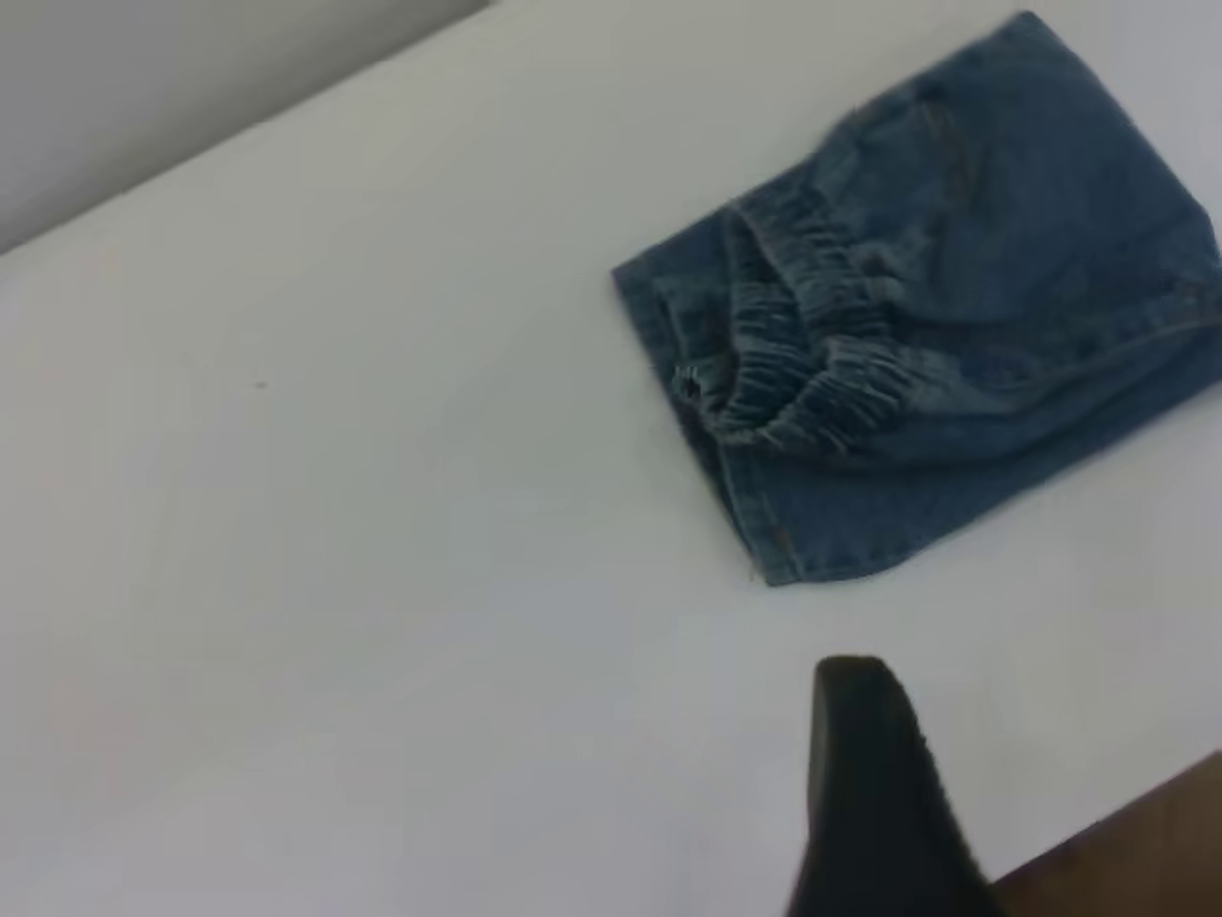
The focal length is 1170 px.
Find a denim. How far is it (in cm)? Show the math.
Position in the image: (974, 291)
Edge pixels: (691, 448), (1167, 170)
Size in pixels = √((1167 − 691)² + (448 − 170)²) = 551 px
Real size ≈ 26.0 cm
Distance from the camera = focal length × real size ÷ size in pixels = 1170 × 26.0 ÷ 551 = 55.2 cm
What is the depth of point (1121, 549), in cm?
53.5
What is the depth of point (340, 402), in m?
0.625
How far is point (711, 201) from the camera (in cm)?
61.7
